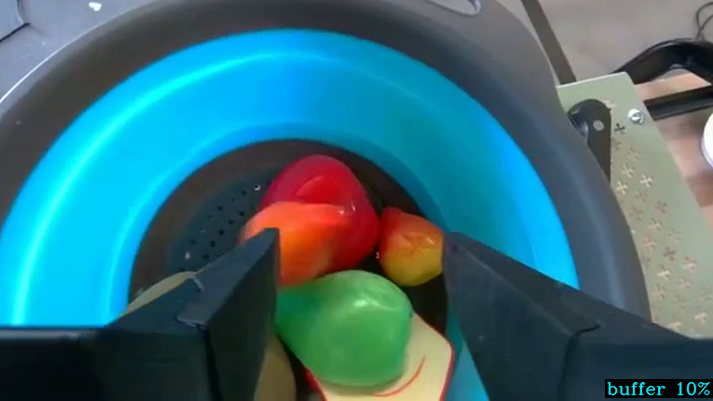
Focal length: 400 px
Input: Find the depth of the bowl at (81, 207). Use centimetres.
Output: The range from the camera to the bowl at (81, 207) is 13.0 centimetres.
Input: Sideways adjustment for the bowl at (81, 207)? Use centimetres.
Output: The TCP must translate sideways to align with the bowl at (81, 207), by 9.1 centimetres to the left.
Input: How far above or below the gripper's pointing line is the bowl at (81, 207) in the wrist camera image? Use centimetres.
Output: The vertical component of the bowl at (81, 207)'s offset from the gripper axis, in the wrist image, is 0.4 centimetres up.
